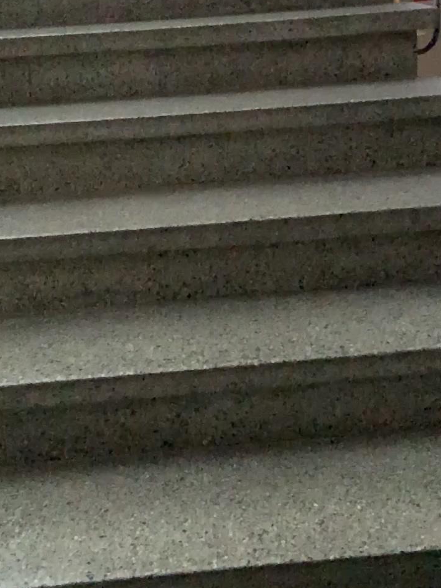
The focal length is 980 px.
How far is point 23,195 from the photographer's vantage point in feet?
6.59

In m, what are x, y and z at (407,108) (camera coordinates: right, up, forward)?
(0.40, 0.40, 2.08)

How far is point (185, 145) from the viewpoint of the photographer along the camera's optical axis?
2.06 metres

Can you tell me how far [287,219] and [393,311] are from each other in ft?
0.86

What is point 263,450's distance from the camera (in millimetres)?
1604

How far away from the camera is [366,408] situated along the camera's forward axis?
63.5 inches

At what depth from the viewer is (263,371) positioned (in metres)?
1.57

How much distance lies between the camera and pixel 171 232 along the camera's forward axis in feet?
5.96

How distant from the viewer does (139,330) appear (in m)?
1.71

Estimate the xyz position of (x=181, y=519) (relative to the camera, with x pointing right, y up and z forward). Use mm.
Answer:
(-57, -324, 1418)

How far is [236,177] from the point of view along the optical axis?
2058mm

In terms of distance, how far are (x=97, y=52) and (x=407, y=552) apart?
146 cm

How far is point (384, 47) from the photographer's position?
2.33 meters

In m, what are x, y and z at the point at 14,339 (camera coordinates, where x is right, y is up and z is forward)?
(-0.36, -0.08, 1.70)
